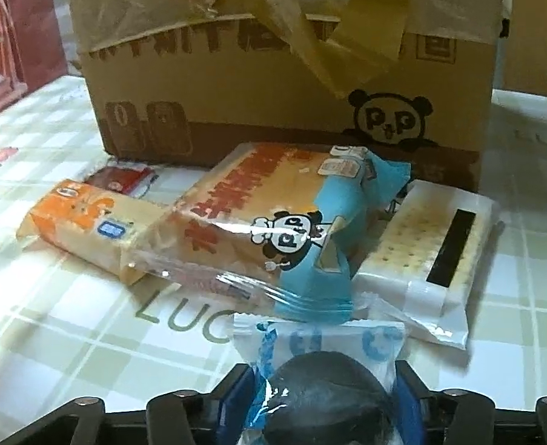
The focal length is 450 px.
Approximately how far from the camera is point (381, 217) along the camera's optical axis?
22.5 centimetres

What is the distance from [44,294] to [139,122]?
15.3 centimetres

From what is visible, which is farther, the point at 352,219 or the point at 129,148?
the point at 129,148

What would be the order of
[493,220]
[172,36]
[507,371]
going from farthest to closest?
[172,36]
[493,220]
[507,371]

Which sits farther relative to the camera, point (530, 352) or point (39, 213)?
point (39, 213)

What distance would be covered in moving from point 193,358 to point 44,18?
3.461ft

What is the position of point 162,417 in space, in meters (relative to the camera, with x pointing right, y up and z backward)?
(-0.023, -0.038, -0.082)

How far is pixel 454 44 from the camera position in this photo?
0.678 feet

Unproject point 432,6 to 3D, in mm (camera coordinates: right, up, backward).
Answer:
(77, 111, -200)

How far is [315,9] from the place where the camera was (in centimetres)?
22.6

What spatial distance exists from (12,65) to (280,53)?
95.8 centimetres

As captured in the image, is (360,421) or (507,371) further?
(507,371)

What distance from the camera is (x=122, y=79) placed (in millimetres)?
315

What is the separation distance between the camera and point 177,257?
8.16 inches

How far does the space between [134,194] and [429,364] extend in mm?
232

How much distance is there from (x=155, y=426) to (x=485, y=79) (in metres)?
0.219

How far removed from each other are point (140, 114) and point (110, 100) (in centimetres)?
3.2

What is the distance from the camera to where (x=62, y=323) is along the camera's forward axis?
21.8 centimetres

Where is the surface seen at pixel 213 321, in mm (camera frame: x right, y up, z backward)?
(-29, -46, -208)

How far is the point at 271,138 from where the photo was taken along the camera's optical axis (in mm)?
291

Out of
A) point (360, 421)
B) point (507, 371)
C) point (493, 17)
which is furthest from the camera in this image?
point (493, 17)

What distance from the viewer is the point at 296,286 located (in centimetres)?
17.9

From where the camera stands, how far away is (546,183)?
0.274 m
